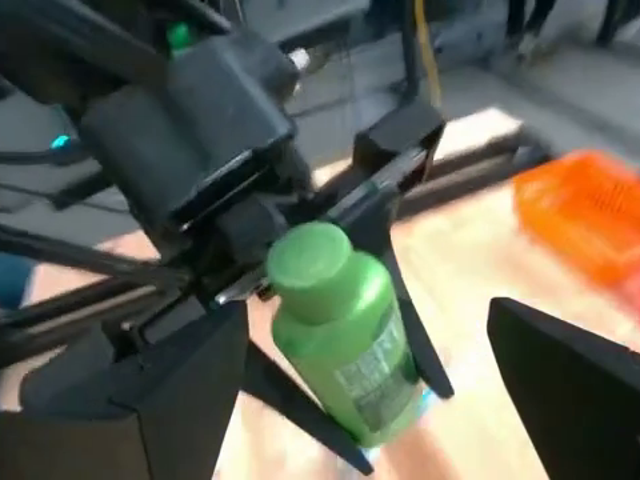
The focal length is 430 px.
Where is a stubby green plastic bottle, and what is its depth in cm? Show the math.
Location: (340, 338)
Endpoints: (281, 351), (400, 318)
Size in the image = √((400 − 281)² + (351 − 318)²) = 123 px
True size ≈ 3.5 cm
Depth = focal length × true size / size in the image = 430 × 3.5 / 123 = 12.2 cm
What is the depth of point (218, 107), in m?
0.121
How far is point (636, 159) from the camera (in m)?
1.894
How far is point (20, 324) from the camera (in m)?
0.510
